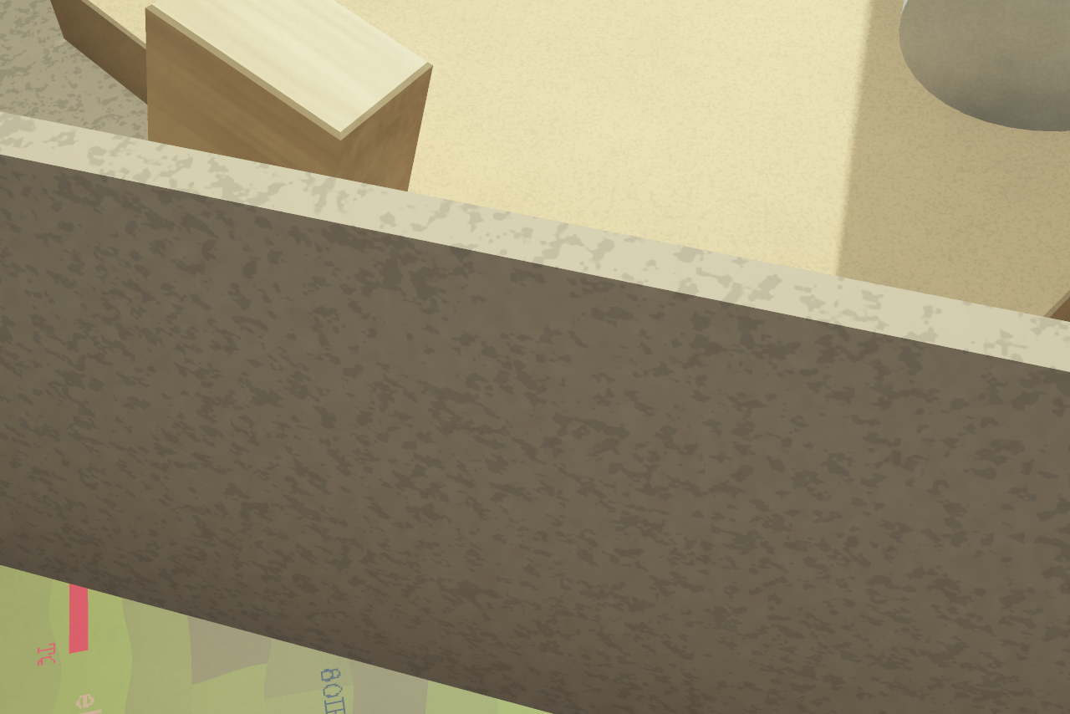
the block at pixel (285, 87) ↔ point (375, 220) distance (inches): 3.6
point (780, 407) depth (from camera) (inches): 6.3
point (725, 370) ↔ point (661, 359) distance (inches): 0.3
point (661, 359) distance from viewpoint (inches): 6.3
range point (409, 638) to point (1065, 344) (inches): 5.2
